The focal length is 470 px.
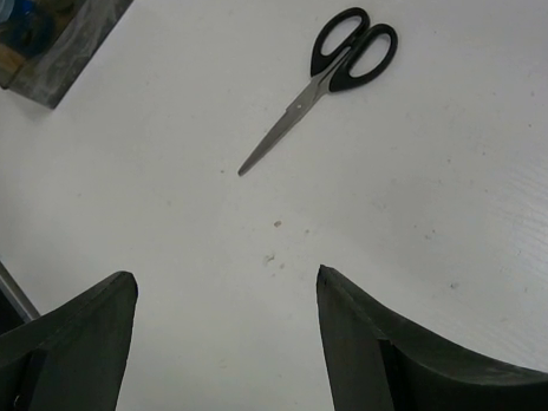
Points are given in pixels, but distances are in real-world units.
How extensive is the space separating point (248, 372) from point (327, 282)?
227 millimetres

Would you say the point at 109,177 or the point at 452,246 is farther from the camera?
the point at 109,177

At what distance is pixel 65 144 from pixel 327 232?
0.307 metres

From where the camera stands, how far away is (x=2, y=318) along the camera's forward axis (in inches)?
17.58

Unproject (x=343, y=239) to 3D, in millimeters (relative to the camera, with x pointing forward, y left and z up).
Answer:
(331, -48, -24)

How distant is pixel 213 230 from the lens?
377mm

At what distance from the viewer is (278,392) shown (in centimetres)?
32.1

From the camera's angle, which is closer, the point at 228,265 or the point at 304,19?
the point at 228,265

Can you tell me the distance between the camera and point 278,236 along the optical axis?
35.2 centimetres

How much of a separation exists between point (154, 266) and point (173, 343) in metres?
0.067

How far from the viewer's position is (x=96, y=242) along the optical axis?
427 mm

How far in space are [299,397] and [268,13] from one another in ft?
1.029

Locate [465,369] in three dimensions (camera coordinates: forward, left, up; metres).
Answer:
(0.071, -0.029, -0.025)

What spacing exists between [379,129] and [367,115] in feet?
0.050

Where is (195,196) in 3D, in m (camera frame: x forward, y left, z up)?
(0.393, 0.067, 0.007)

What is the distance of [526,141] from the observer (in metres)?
0.299

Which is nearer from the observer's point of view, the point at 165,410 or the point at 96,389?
the point at 96,389

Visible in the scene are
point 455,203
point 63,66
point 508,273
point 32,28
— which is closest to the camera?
point 508,273

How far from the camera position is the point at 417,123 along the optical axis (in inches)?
13.02

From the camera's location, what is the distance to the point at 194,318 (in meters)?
0.363

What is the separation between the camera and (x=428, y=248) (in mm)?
306

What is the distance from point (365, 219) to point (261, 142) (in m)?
0.108

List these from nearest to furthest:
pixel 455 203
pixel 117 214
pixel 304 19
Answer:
pixel 455 203, pixel 304 19, pixel 117 214
